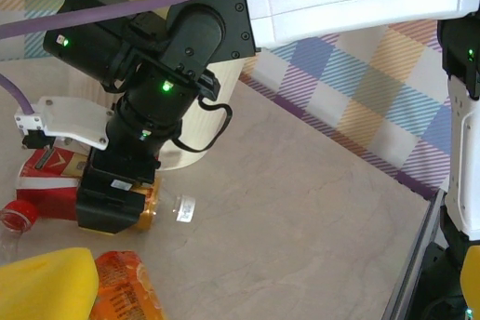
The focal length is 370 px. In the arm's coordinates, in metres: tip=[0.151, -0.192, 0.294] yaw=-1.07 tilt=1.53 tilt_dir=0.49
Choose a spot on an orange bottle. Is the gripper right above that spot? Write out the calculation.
Orange bottle: at (127, 314)
Where the gripper would land: below the image
Offset right in the image ≈ -0.046 m
Offset up in the image ≈ 0.118 m
Image right, in the arm's axes = (cos(yaw), sin(yaw)) = (cos(-1.07), sin(-1.07)) = (0.480, -0.877)
Image up, in the arm's axes = (-sin(yaw), cos(yaw)) = (0.877, 0.480)
Move = offset right × image right + offset up × image up = -0.046 × (0.480, -0.877) + 0.118 × (0.877, 0.480) = (0.081, 0.097) m
Goal = tip + move = (0.151, -0.192) + (0.081, 0.097) = (0.232, -0.095) m
Distance to move = √(0.081² + 0.097²) = 0.126 m
Lined up (within 0.02 m)? 0.126 ≥ 0.02, so no
